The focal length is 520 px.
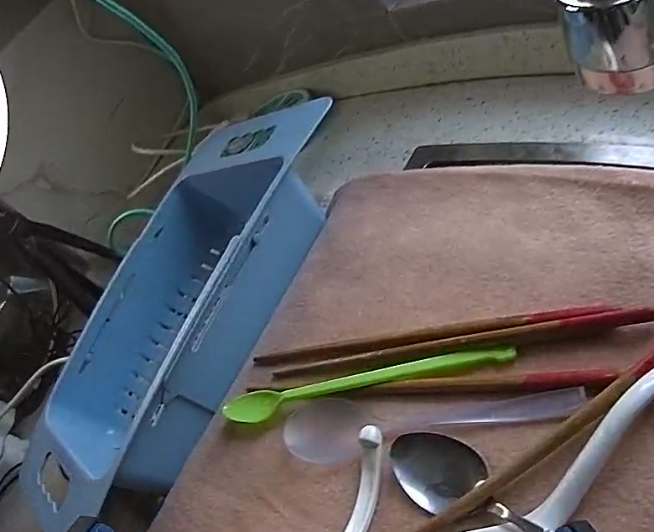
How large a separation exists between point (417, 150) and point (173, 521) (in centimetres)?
34.3

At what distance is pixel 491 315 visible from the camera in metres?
0.248

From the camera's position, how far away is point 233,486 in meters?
0.274

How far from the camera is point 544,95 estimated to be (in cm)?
39.0

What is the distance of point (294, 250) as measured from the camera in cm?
37.2

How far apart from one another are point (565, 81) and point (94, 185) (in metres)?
0.547

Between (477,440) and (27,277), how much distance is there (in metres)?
0.724

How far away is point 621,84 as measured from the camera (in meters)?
0.191

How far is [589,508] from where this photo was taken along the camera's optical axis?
165 millimetres

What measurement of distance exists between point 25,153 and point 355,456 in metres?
0.544

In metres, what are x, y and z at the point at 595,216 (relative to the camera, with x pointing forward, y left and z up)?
(0.247, -0.140, 0.032)

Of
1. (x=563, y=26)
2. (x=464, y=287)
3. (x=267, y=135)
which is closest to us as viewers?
(x=563, y=26)

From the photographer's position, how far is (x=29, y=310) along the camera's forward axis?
68.9cm

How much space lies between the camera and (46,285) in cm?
69.9

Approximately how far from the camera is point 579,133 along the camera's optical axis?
0.345 metres

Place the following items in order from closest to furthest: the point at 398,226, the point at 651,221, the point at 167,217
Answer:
the point at 651,221, the point at 398,226, the point at 167,217

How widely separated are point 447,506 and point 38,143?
60.3cm

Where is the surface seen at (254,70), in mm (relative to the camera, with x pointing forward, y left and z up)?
(620, 90, 251)

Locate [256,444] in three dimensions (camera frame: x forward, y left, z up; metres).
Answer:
(0.284, 0.041, -0.102)

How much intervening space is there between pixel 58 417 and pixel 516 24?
0.515 m

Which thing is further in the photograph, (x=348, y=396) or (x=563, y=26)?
(x=348, y=396)

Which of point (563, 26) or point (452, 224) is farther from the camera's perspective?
point (452, 224)

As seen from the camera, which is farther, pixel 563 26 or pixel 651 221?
pixel 651 221
